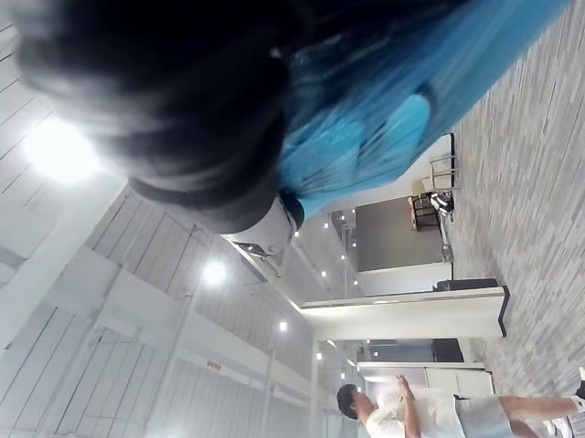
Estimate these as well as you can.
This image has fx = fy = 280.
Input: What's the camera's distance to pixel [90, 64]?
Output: 6 cm
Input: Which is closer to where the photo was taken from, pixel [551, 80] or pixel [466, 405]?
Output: pixel [551, 80]
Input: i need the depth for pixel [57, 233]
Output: 201 cm
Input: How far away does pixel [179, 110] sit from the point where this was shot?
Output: 7 cm
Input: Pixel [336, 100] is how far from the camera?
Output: 17 cm
